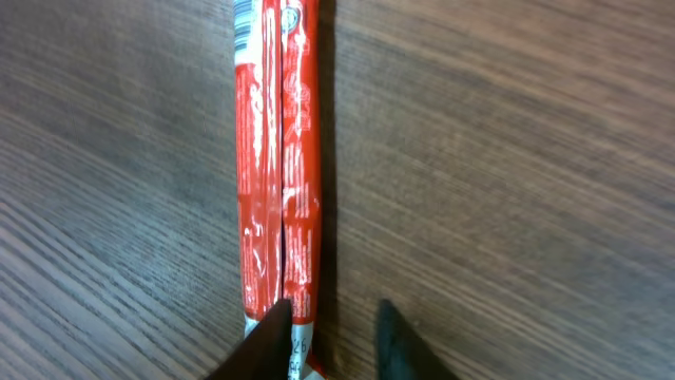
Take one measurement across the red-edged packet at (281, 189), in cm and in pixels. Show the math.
Real span ~ 2.7 cm
Edges: (237, 190), (320, 189)
Apparent span = sqrt((320 - 237)**2 + (190 - 189)**2) = 83 px
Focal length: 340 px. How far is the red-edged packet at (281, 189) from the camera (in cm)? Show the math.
Depth = focal length * real span / apparent span = 340 * 2.7 / 83 = 11.1 cm
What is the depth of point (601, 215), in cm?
9.7
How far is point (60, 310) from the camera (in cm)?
14.5
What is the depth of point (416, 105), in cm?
10.8
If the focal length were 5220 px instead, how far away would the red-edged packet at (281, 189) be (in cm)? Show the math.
Depth = focal length * real span / apparent span = 5220 * 2.7 / 83 = 169.8 cm
